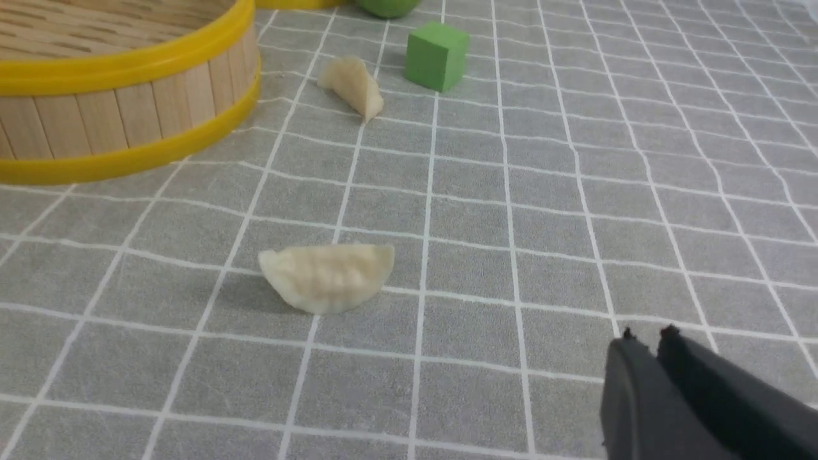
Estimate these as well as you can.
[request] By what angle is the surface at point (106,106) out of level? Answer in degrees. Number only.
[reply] 89
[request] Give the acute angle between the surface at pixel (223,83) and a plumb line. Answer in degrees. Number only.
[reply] 1
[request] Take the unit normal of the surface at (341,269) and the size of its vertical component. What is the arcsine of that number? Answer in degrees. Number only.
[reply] 53
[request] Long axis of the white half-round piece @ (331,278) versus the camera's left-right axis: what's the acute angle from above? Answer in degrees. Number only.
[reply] 15
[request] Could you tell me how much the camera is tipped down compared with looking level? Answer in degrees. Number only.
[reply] 42
